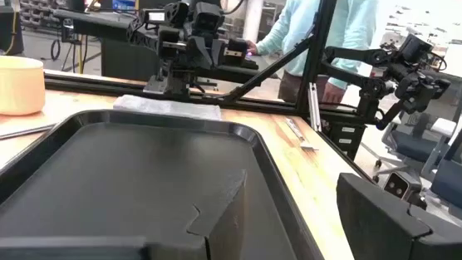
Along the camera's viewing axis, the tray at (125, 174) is 34.3 centimeters out.
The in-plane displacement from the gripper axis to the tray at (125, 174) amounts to 19.4 centimeters left and 10.9 centimeters down.
